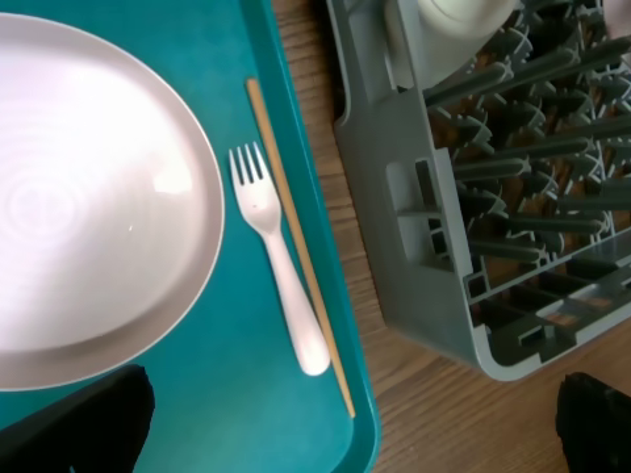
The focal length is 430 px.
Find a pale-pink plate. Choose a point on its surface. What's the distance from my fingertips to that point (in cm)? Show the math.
Where the fingertips would meet: at (352, 388), depth ≈ 9.5 cm
Pale-pink plate: at (54, 197), depth ≈ 22.7 cm
Forward = object depth - fingertip depth = 22.7 - 9.5 = 13.2 cm
Right of the fingertips ≈ -16.1 cm
Down from the fingertips ≈ -5.5 cm
Total distance = √(forward² + right² + down²) = √(13.2² + (-16.1)² + (-5.5)²) = 21.5 cm
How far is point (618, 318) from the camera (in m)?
0.268
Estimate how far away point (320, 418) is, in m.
0.299
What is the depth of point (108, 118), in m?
0.233
